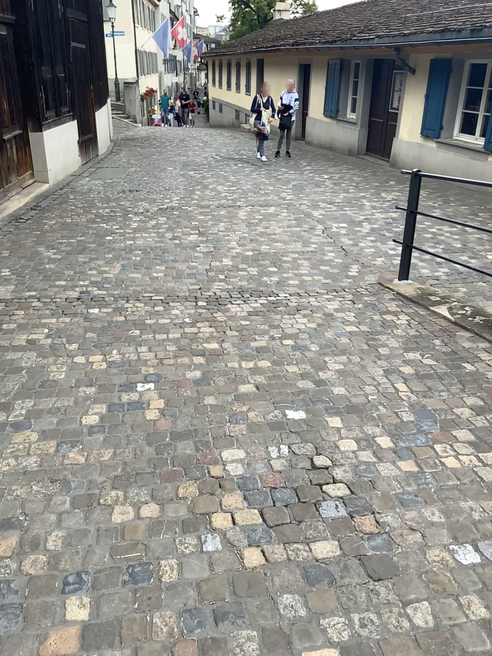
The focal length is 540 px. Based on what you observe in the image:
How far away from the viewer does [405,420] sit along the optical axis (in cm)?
271

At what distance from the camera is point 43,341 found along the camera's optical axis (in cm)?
355

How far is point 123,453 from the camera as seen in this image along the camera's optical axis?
7.93 feet

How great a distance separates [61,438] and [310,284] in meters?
2.90

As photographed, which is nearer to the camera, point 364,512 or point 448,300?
point 364,512

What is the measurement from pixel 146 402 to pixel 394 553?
1.48 metres

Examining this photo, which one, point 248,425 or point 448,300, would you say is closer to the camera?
point 248,425

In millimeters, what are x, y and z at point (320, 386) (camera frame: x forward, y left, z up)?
(3051, -422, -371)

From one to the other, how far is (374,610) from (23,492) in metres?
1.38

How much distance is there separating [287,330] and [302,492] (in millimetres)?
1750

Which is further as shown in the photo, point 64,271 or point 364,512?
point 64,271

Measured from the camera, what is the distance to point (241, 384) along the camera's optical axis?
121 inches

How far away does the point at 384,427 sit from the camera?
2650mm

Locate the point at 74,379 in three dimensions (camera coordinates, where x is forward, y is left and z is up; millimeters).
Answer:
(3068, 962, -329)

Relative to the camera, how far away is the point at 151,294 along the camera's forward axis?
176 inches

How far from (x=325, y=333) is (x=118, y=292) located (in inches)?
70.7

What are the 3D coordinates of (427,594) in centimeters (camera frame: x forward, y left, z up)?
(171, -57, -86)

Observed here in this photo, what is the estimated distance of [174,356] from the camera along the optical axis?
3395 mm

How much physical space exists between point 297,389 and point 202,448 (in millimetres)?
758

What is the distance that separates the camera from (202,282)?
4.85 metres

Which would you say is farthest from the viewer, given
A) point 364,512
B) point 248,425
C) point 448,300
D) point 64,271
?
point 64,271

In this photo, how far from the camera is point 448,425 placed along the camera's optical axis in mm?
2674

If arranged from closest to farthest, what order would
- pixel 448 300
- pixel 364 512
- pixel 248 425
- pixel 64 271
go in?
pixel 364 512, pixel 248 425, pixel 448 300, pixel 64 271
